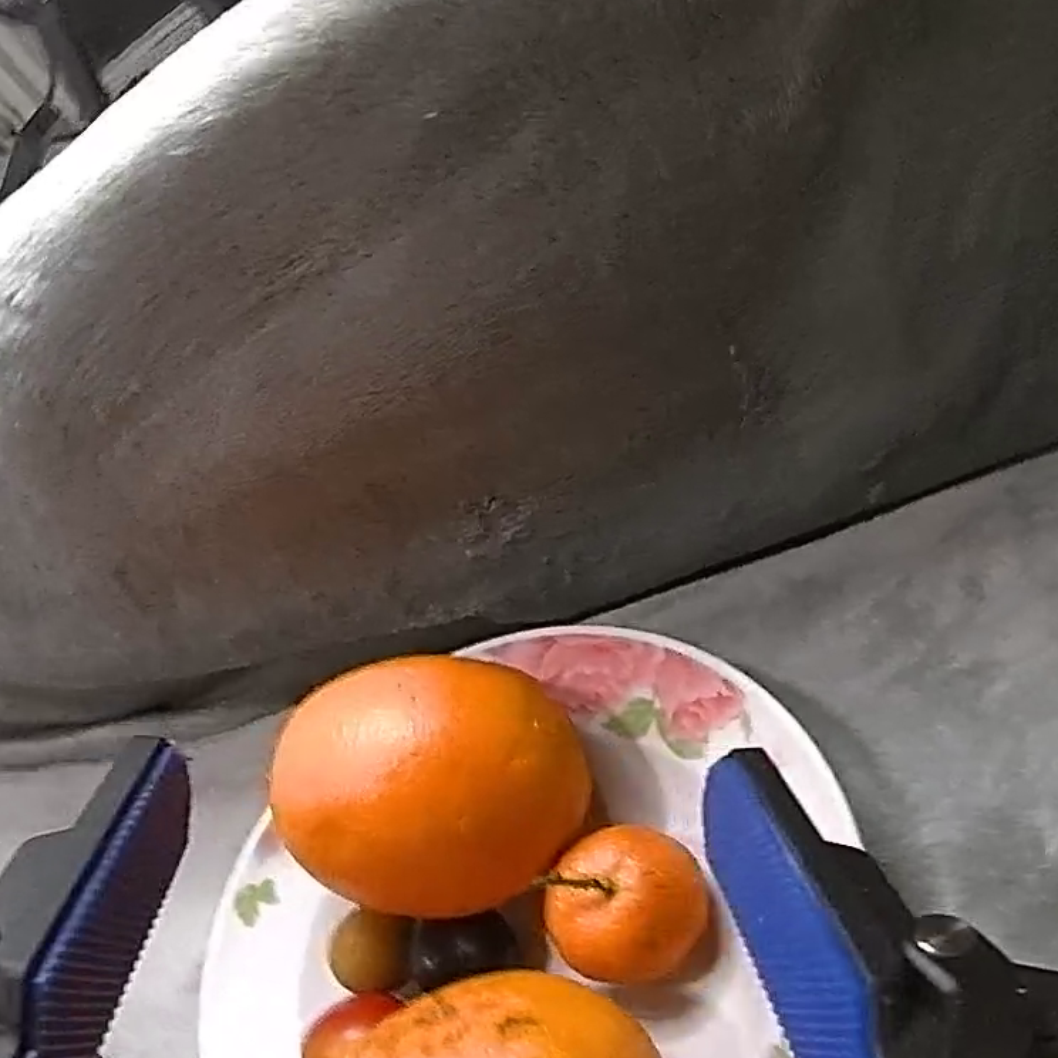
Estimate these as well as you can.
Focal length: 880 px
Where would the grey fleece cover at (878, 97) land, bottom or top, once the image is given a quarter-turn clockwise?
bottom
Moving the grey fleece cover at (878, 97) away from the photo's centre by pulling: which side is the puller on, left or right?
right
